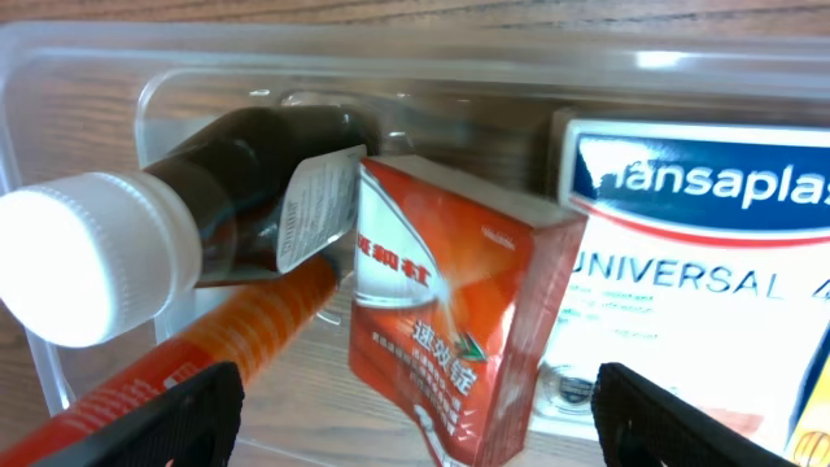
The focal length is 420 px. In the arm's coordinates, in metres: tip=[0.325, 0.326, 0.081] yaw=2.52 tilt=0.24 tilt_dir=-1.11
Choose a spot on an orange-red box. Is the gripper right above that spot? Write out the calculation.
Orange-red box: at (464, 253)
Where the gripper would land: (434, 315)
Offset right in the picture ≈ 0.008 m
Offset up in the picture ≈ 0.020 m
Picture right, in the arm's axes = (cos(yaw), sin(yaw)) = (cos(2.52), sin(2.52)) = (-0.813, 0.582)
Picture up, in the arm's axes = (-sin(yaw), cos(yaw)) = (-0.582, -0.813)
Move = offset right × picture right + offset up × picture up = 0.008 × (-0.813, 0.582) + 0.020 × (-0.582, -0.813) = (-0.018, -0.012) m
Goal = tip + move = (0.325, 0.326) + (-0.018, -0.012) = (0.307, 0.314) m
Length of the move = √((-0.018)² + (-0.012)²) = 0.022 m
Lined up (within 0.02 m)? 0.022 ≥ 0.02, so no
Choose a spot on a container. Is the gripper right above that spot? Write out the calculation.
Container: at (113, 88)
Where the gripper would land: (434, 315)
Offset right in the picture ≈ -0.160 m
Offset up in the picture ≈ 0.065 m
Picture right, in the arm's axes = (cos(yaw), sin(yaw)) = (cos(2.52), sin(2.52)) = (-0.813, 0.582)
Picture up, in the arm's axes = (-sin(yaw), cos(yaw)) = (-0.582, -0.813)
Move = offset right × picture right + offset up × picture up = -0.160 × (-0.813, 0.582) + 0.065 × (-0.582, -0.813) = (0.092, -0.146) m
Goal = tip + move = (0.325, 0.326) + (0.092, -0.146) = (0.417, 0.180) m
Length of the move = √(0.092² + (-0.146)²) = 0.173 m
Lined up (within 0.02 m)? 0.173 ≥ 0.02, so no
